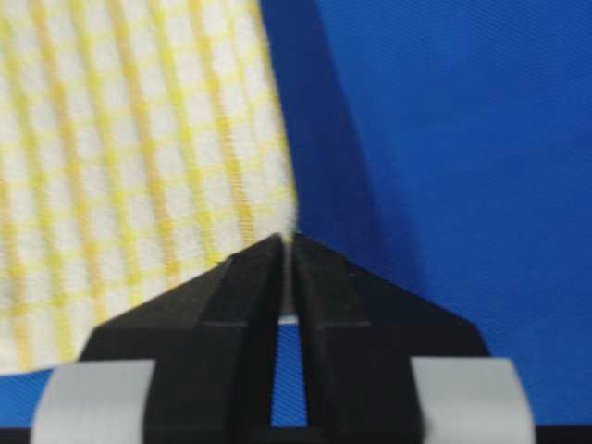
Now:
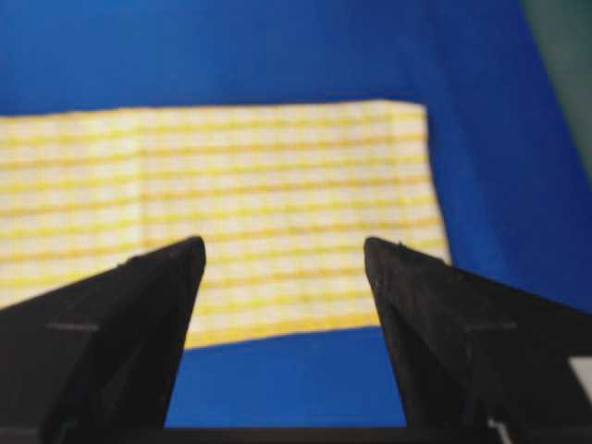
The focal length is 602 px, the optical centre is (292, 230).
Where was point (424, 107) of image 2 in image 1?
out of view
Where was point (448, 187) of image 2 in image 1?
out of view
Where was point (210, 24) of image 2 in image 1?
out of view
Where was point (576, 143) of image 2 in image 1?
out of view
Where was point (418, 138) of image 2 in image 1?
out of view
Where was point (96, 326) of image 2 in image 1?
on the gripper
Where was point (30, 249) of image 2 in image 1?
out of view
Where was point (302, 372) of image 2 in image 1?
out of view
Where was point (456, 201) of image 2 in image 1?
out of view
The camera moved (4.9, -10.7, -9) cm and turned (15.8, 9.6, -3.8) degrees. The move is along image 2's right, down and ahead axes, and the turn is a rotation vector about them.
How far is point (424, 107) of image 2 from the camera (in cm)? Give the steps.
In image 1: out of view, so can't triangulate
Depth by eye ~ 38.7 cm
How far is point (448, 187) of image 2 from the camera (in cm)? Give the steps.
In image 1: out of view, so can't triangulate
Depth by eye ~ 36.8 cm
